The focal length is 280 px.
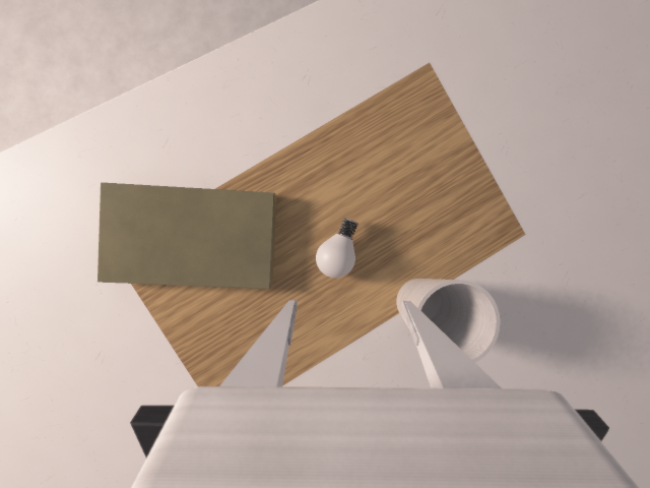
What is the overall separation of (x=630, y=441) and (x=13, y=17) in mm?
1695

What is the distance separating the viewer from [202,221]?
263 mm

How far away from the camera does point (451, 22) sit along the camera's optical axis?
0.960 feet

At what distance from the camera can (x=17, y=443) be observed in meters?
0.279

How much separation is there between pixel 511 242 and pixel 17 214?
1.629 ft

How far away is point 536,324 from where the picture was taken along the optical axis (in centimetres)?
30.7

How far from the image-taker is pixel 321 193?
289 millimetres

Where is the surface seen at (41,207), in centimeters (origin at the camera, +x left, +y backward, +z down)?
(27.5, -27.4, -3.5)

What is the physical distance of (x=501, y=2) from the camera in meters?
0.295

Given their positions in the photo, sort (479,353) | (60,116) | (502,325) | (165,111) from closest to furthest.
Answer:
(479,353), (165,111), (502,325), (60,116)

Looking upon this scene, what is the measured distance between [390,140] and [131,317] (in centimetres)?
31.6

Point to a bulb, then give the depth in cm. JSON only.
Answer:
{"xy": [338, 251], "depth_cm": 25.5}

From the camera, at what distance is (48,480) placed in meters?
0.281

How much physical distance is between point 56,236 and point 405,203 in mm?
348

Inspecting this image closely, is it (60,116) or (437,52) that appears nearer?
(437,52)

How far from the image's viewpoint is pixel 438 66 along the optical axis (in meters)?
0.293

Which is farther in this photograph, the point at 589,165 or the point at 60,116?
the point at 60,116

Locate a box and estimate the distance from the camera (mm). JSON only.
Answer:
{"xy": [186, 236], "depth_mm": 262}

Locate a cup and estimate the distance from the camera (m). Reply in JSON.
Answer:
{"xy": [456, 311], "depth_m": 0.269}

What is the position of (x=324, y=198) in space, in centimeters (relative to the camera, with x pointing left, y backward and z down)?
(0.1, -29.0, -4.6)
